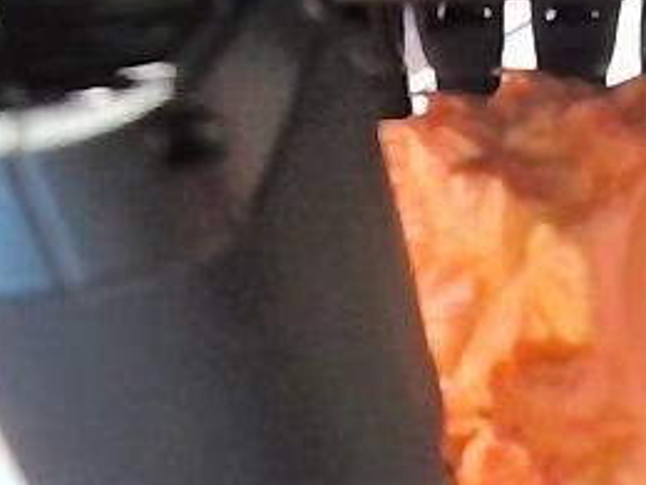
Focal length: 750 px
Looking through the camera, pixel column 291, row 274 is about 5.5 centimetres away.
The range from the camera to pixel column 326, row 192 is 5.6 centimetres.
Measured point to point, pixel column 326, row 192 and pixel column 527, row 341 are 4.3 centimetres apart.
